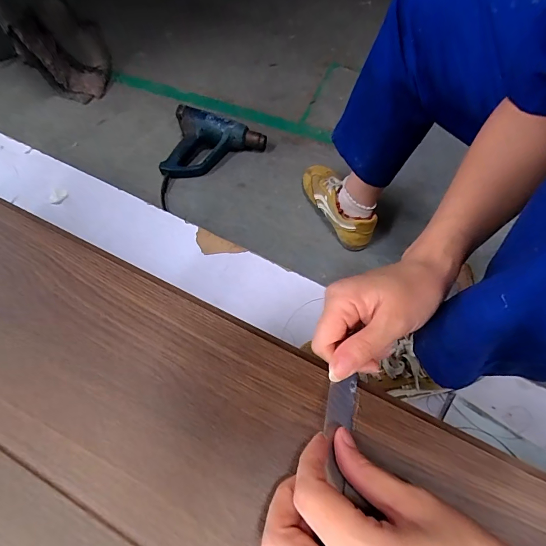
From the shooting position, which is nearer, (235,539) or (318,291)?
(235,539)

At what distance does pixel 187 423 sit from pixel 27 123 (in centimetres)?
107.2

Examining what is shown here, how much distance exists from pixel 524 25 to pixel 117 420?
56.8 cm

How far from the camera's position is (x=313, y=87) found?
3.469 feet

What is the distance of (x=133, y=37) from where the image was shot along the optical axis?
1.07 metres

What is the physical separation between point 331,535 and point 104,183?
0.65 meters

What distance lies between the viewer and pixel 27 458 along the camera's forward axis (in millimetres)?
208

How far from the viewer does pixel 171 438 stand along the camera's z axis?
211 millimetres

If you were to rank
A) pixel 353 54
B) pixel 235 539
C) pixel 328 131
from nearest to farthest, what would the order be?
1. pixel 235 539
2. pixel 328 131
3. pixel 353 54

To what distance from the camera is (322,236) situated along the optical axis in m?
0.79

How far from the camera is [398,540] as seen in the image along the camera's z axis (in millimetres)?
140

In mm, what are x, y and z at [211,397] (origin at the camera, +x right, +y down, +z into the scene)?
(-39, 80, 223)

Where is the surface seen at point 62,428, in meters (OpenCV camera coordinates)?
(-0.129, 0.096, 0.216)

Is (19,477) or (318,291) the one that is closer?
(19,477)

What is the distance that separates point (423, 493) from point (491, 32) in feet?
1.65

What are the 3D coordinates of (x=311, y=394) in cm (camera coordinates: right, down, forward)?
(2.5, 7.8, 22.3)

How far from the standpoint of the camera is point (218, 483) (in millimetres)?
200

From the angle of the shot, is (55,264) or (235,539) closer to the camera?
(235,539)

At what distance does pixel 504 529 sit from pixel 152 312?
0.824 feet

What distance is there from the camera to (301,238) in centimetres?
77.9

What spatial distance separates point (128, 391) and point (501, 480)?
0.23 metres

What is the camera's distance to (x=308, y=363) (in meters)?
0.23

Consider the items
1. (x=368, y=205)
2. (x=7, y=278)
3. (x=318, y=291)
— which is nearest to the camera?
(x=7, y=278)
